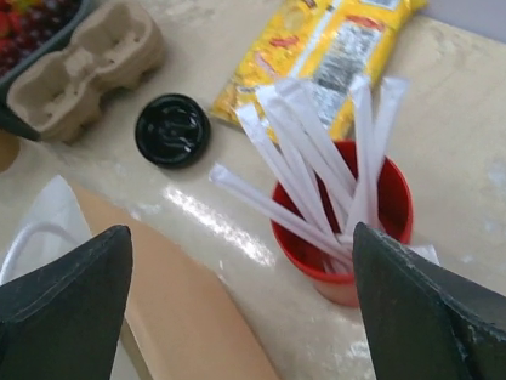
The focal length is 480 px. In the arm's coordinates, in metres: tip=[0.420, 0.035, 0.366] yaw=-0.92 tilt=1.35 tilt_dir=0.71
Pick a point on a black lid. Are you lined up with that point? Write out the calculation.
Black lid: pixel (171, 126)
Where the gripper would land, going straight down: (346, 354)
Offset right in the image ≈ -0.180 m
Offset up in the image ≈ 0.263 m
Image right, in the arm's axes = (cos(yaw), sin(yaw)) = (cos(-0.92), sin(-0.92)) = (0.606, -0.796)
Image up, in the arm's axes = (-sin(yaw), cos(yaw)) = (0.796, 0.606)
Move = offset right · image right + offset up · image up = -0.180 · (0.606, -0.796) + 0.263 · (0.796, 0.606) = (0.100, 0.303) m
Target = tip + move = (0.420, 0.035) + (0.100, 0.303) = (0.520, 0.338) m
Distance to move = √(0.100² + 0.303²) = 0.319 m
Lined up (within 0.02 m)? 0.319 ≥ 0.02, so no
